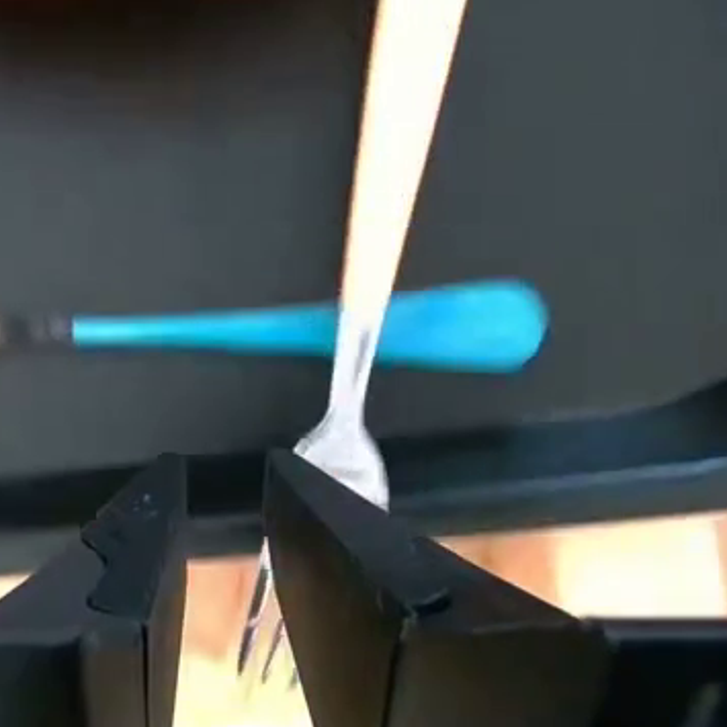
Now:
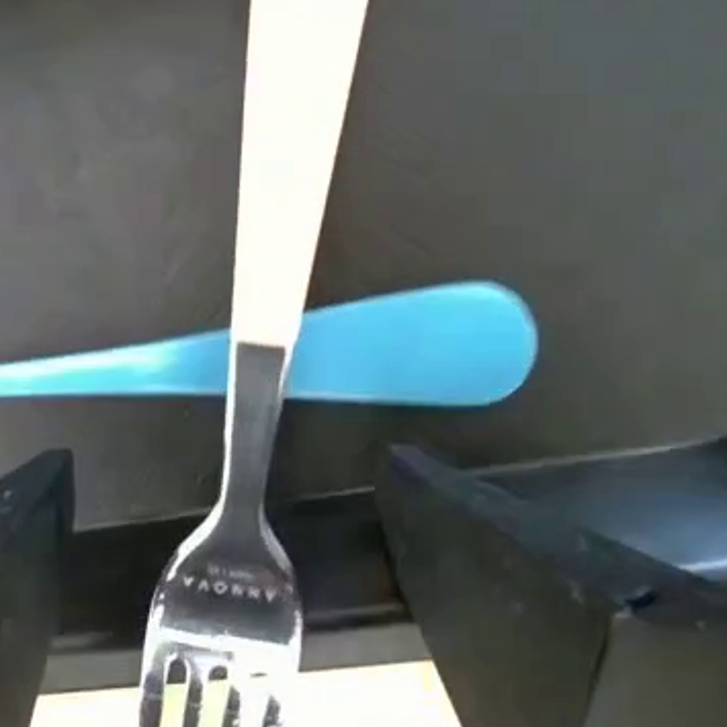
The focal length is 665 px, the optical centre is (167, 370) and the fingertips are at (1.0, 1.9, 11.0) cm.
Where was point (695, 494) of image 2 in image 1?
[657, 430]
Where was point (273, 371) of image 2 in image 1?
[368, 335]
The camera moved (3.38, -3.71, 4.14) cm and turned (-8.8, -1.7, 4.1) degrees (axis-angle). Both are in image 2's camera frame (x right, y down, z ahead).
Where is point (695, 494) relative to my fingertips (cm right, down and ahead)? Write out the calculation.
Match in image 1: (657, 430)
Lens distortion: small
With the camera's turn undone = (657, 430) rotated by (8.8, 1.7, -4.1) degrees = (689, 291)
Parallax in y = 291 - 494 = -203 px
Pixels from centre = 291 - 370 = -79 px
Depth = (focal length * move down - pixels from centre * move ahead) / parallax = (665 * (-3.71) - (-79) * 4.14) / (-203) = (-2467.15 - (-327.06)) / (-203) = -2140.09 / (-203) = 10.5 cm
Right of the camera ~ 8.5 cm
Down from the camera ~ 2.0 cm
From the fingertips = (right, down, depth) - fingertips = (8.5, 2.0, 10.5) - (1.0, 1.9, 11.0) = (7.5, 0.1, -0.5) cm
Would the fingertips close on that exact spot? no
